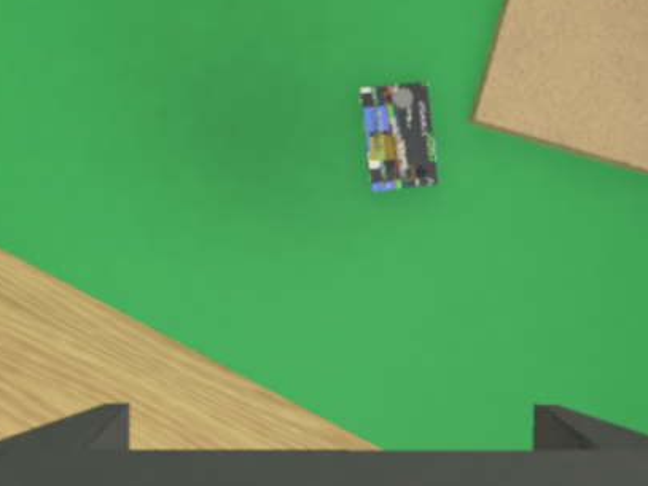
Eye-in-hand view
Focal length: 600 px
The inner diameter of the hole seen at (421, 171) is 1 cm.
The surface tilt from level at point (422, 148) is 0 degrees.
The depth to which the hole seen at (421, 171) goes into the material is 1 cm.
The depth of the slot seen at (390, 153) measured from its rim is 1 cm.
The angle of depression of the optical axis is 85 degrees.
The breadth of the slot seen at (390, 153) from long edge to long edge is 1 cm.
